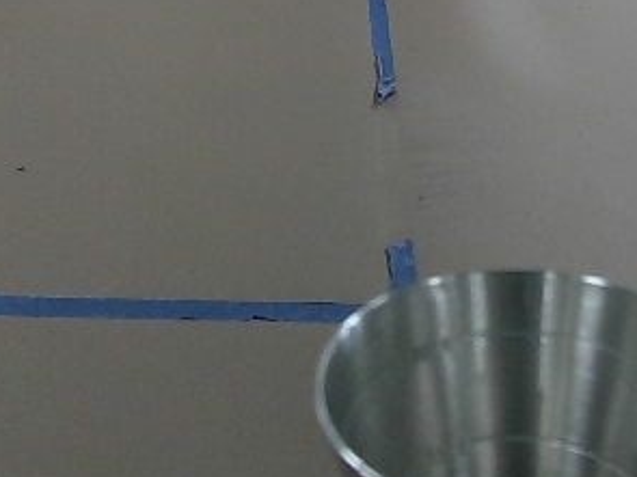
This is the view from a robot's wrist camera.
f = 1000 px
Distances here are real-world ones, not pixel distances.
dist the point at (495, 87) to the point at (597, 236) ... 12.7 centimetres
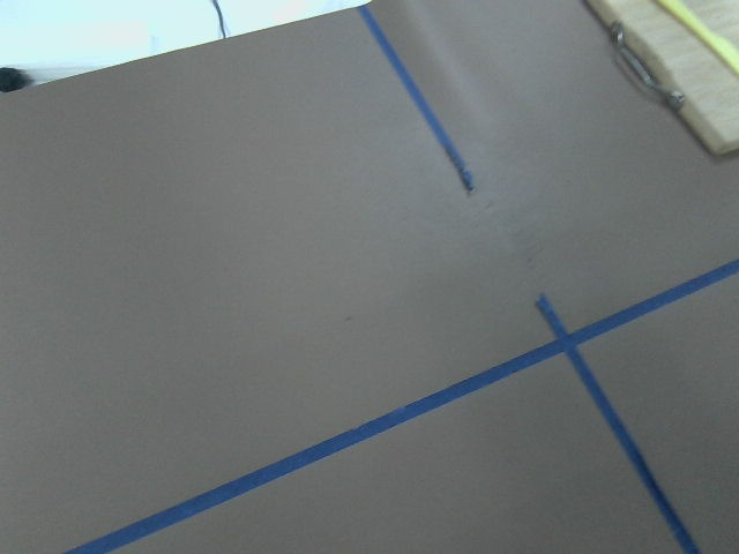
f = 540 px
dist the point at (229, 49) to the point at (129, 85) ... 10.1 centimetres
